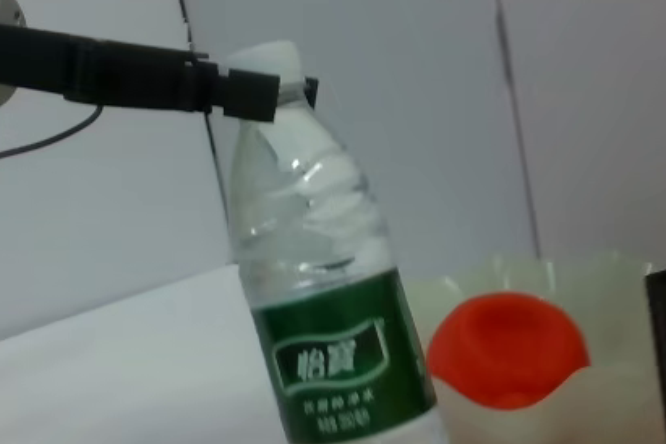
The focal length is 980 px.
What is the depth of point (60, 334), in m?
0.882
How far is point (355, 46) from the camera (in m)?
0.752
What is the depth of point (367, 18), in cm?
73.2
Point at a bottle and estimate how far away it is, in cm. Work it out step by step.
Position in the image: (357, 404)
Opposite edges: (247, 298), (391, 256)
Size in pixels = √((391 - 247)² + (298 - 256)²) = 150 px
Real size ≈ 5.8 cm
Distance from the camera = focal length · real size / size in pixels = 980 · 5.8 / 150 = 37.9 cm
